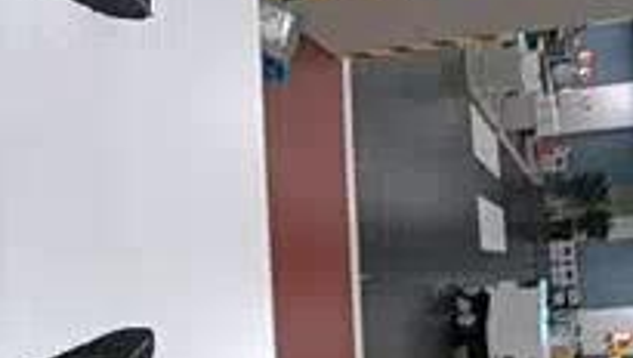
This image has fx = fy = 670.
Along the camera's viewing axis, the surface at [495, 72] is 6.676 m out.
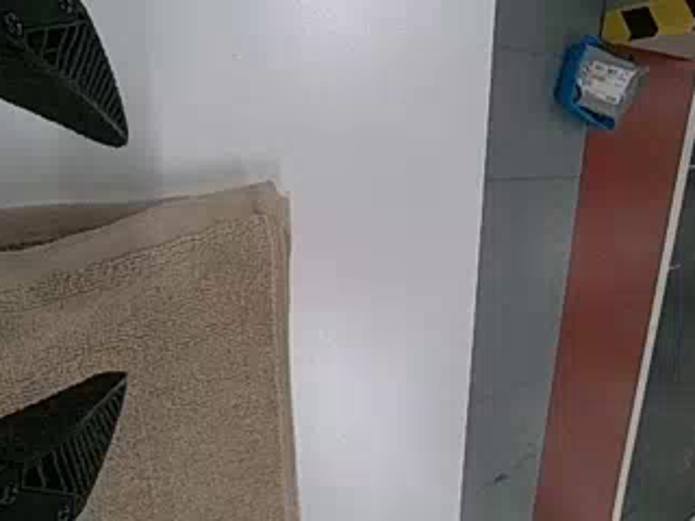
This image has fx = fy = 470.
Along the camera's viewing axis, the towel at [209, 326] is 0.225 m out.
